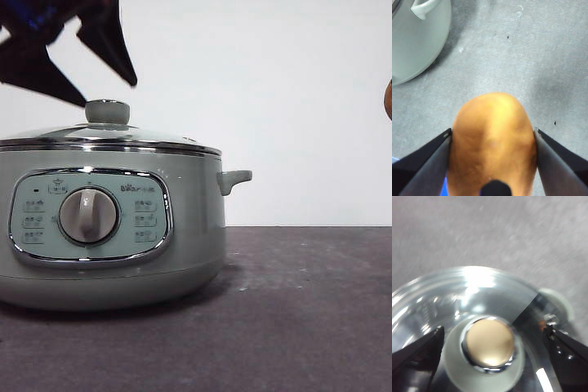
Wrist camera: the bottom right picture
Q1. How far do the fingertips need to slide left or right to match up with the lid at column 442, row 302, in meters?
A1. 0.065 meters left.

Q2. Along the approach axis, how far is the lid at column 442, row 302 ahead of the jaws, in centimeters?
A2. 10.3 centimeters.

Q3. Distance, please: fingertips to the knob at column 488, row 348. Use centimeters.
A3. 1.7 centimeters.

